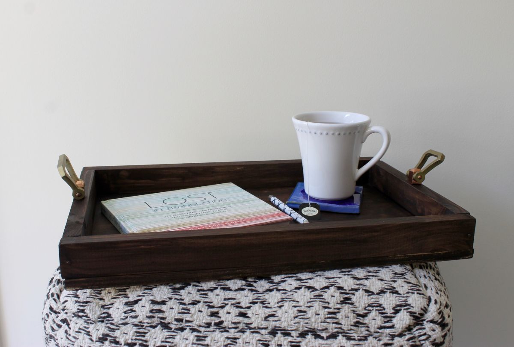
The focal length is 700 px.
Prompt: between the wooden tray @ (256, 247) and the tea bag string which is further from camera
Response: The tea bag string, it's more distant.

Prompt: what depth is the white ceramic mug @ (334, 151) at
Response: Around 0.915 m.

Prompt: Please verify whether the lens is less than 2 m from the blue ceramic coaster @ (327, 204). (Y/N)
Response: Y

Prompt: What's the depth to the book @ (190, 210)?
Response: Looks like 0.882 m.

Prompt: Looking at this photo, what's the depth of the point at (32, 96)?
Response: Close to 1.082 m.

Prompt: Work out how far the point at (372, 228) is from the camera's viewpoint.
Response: Roughly 0.796 m from the viewpoint.

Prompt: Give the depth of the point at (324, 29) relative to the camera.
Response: I'd estimate 1.101 m.

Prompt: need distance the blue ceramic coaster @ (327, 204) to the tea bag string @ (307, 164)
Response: roughly 0.060 m

